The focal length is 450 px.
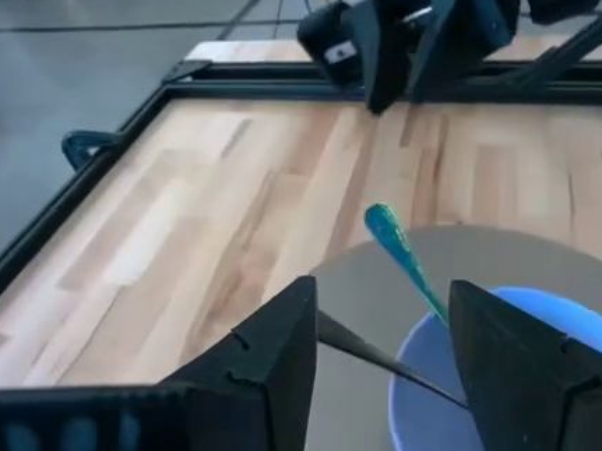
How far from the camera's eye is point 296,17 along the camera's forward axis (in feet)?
9.51

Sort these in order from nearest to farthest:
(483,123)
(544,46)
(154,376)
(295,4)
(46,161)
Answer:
(154,376) → (483,123) → (544,46) → (46,161) → (295,4)

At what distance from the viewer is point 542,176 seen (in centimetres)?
44.1

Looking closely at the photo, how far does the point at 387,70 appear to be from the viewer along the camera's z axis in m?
0.26

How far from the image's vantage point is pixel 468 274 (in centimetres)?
38.1

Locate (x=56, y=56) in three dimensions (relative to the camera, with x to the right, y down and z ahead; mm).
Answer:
(-1623, -1132, 3160)

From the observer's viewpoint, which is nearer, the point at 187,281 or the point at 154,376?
the point at 154,376

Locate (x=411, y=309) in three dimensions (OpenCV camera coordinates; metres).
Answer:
(0.092, 0.070, 0.370)

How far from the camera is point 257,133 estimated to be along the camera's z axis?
591 mm

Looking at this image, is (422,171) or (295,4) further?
(295,4)

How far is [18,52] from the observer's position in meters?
3.33

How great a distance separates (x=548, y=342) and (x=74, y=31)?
13.118 ft

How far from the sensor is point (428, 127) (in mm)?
532

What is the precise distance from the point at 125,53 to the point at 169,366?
3051 mm

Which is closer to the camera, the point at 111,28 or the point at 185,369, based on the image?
the point at 185,369

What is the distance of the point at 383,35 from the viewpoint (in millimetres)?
265

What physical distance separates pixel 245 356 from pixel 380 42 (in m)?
0.24

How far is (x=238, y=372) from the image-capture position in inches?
2.51

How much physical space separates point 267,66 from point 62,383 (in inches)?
19.14

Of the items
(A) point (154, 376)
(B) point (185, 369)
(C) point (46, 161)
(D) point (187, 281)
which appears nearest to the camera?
(B) point (185, 369)

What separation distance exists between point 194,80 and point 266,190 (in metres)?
0.28

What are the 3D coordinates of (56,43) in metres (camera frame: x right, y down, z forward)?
(-1.703, -1.276, 3.315)

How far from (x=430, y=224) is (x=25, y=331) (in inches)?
15.41
